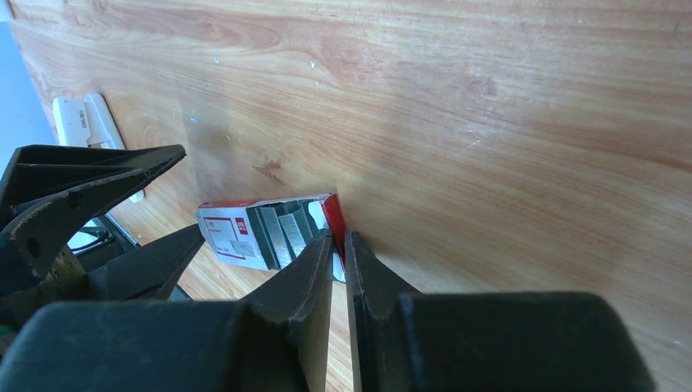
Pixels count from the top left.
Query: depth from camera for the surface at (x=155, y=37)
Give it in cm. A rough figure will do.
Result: Roughly 21 cm
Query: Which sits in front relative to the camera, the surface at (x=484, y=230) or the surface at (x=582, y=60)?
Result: The surface at (x=582, y=60)
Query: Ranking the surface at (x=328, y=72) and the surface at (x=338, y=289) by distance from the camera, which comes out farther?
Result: The surface at (x=338, y=289)
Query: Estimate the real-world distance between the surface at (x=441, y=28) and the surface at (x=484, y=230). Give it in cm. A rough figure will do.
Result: Roughly 6 cm
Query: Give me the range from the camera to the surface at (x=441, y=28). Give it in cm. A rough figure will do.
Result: Roughly 9 cm
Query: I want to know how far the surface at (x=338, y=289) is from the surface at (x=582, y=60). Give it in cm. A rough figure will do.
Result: Roughly 14 cm
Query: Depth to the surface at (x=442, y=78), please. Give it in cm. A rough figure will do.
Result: Roughly 10 cm
